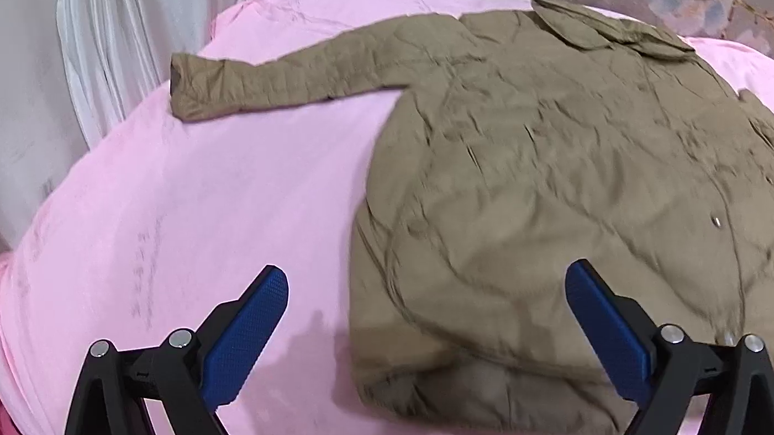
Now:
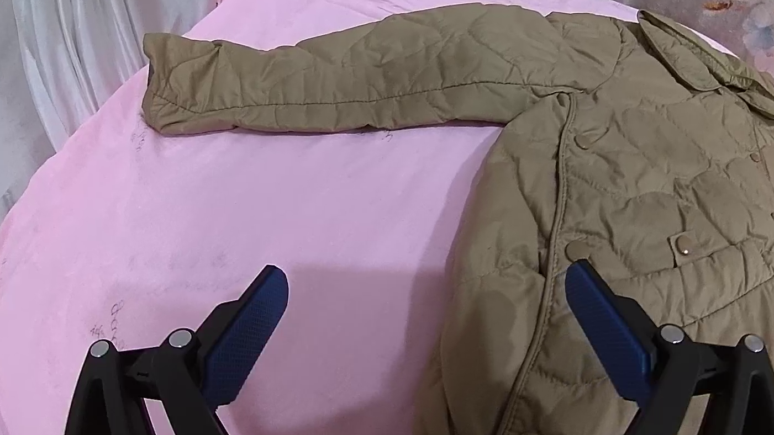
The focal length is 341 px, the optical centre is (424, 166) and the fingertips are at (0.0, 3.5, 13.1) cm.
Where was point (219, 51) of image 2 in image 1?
[224, 64]
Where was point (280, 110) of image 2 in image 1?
[271, 94]
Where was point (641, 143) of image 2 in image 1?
[517, 82]
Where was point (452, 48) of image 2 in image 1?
[382, 45]
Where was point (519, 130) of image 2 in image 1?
[421, 83]
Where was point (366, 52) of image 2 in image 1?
[325, 57]
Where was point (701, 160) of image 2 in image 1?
[574, 88]
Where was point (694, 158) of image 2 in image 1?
[566, 87]
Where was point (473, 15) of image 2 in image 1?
[398, 23]
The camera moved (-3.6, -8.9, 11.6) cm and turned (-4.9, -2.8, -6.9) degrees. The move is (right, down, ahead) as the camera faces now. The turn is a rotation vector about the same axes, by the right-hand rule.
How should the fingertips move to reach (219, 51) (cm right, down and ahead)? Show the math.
Match in image 1: (224, 64)
Lens distortion: too large to triangulate
Depth by eye ≈ 25.7 cm
Right of the camera ≈ -18.7 cm
Down from the camera ≈ -10.5 cm
From the fingertips = (right, down, depth) - fingertips = (-18.7, -10.5, 25.7) - (0.0, 3.5, 13.1) = (-18.7, -14.0, 12.6) cm
Between the fingers? no
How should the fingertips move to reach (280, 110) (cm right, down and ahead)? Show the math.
Match in image 1: (271, 94)
Lens distortion: too large to triangulate
Depth by eye ≈ 24.1 cm
Right of the camera ≈ -10.9 cm
Down from the camera ≈ -4.3 cm
From the fingertips = (right, down, depth) - fingertips = (-10.9, -4.3, 24.1) - (0.0, 3.5, 13.1) = (-10.9, -7.8, 11.0) cm
Between the fingers? no
